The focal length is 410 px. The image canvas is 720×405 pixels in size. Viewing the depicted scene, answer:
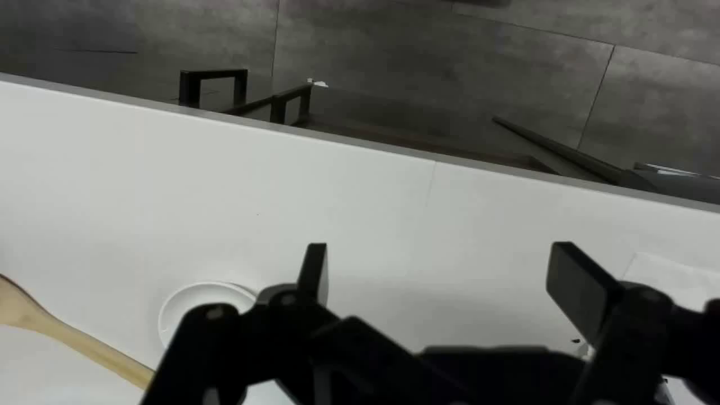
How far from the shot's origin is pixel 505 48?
4.052ft

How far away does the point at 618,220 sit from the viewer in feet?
1.25

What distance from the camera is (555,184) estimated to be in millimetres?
372

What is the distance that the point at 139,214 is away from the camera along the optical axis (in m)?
0.40

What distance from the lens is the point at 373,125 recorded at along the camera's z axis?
4.313ft

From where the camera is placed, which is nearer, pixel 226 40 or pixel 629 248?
pixel 629 248

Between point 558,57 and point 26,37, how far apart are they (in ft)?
5.39

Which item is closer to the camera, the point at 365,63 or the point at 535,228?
the point at 535,228

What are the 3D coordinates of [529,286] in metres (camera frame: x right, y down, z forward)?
(0.164, 0.081, 0.406)

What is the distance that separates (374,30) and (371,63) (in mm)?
92

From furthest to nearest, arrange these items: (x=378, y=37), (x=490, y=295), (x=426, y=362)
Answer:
(x=378, y=37)
(x=490, y=295)
(x=426, y=362)

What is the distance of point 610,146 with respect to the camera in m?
1.32

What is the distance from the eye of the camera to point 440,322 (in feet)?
1.39

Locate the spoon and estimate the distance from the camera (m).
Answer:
(84, 344), 0.453 m

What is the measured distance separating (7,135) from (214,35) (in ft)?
3.27

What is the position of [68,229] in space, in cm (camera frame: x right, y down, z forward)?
(-29.1, 2.5, 40.8)

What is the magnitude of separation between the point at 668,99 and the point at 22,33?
2.02 meters

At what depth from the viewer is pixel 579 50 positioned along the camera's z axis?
1.23 metres
